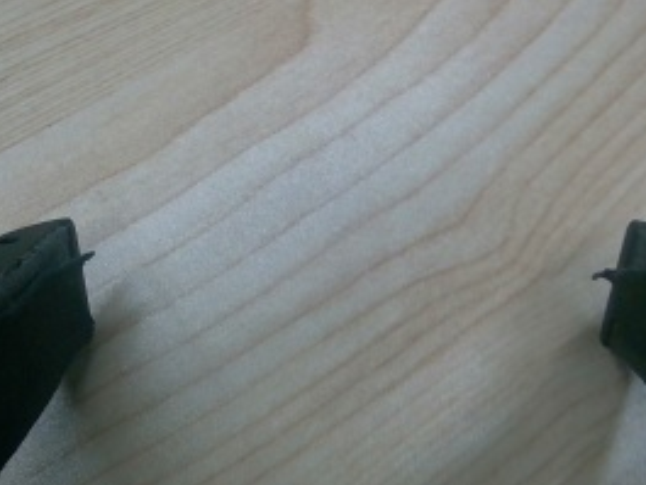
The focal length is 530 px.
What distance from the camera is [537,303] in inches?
3.89

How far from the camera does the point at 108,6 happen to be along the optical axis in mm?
124

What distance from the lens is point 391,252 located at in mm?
102

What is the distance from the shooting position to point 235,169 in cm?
10.8

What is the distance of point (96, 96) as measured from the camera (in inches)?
4.48

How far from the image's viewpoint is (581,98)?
4.64 inches

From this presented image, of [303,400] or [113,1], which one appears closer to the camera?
[303,400]

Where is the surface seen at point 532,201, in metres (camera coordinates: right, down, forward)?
(0.042, -0.008, 0.107)

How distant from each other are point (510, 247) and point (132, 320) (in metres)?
0.072

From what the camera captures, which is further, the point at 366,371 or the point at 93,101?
the point at 93,101

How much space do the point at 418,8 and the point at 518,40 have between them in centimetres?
2.4

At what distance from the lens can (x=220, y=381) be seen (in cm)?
9.1

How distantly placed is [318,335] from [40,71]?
0.281ft

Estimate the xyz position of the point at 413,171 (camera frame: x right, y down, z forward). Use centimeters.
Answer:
(1.8, -1.4, 10.9)

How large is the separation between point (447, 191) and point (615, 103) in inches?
1.78

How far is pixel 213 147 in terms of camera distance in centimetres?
11.0

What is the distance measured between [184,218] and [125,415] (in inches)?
1.49

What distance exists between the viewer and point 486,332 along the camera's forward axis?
0.096 meters

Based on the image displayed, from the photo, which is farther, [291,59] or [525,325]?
[291,59]

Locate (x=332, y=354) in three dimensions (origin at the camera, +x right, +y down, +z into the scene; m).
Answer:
(0.002, 0.020, 0.094)

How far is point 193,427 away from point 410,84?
84 millimetres
